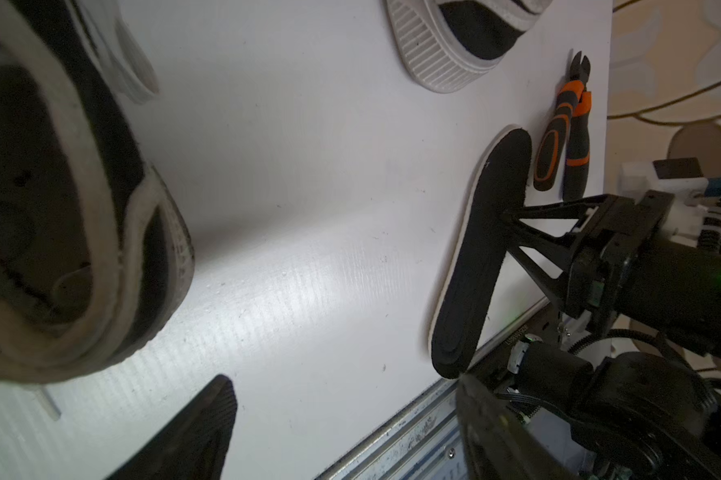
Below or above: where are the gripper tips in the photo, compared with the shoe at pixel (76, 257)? Below
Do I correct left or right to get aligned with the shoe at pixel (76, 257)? Left
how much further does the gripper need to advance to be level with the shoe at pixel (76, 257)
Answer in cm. 3.2 cm
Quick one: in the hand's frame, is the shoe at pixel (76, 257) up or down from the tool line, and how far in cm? Up: 3.1 cm
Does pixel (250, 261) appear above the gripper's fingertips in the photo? Yes
